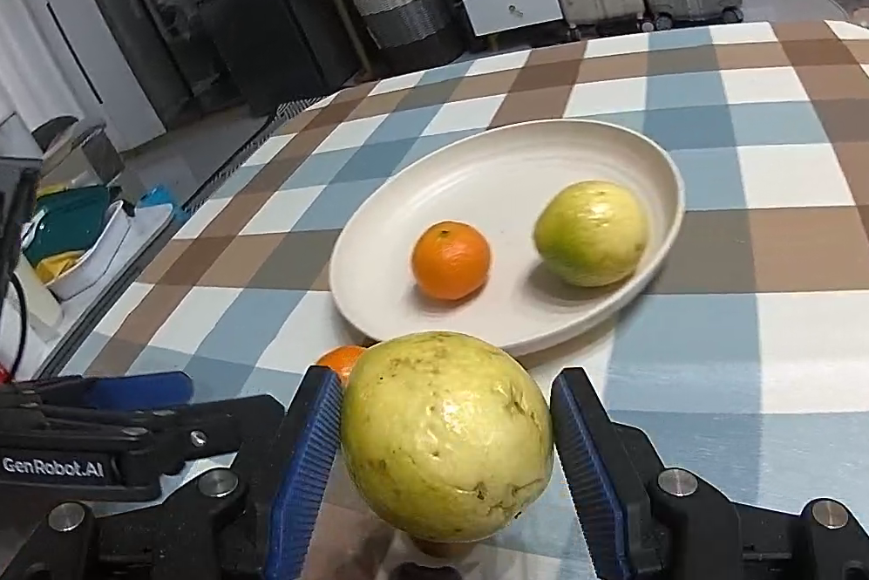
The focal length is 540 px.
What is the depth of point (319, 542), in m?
0.195
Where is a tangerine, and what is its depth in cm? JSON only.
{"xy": [451, 258], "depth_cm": 26.0}
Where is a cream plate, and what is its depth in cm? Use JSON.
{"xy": [495, 180], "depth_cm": 35.0}
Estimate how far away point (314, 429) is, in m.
0.096
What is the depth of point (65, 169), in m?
1.167
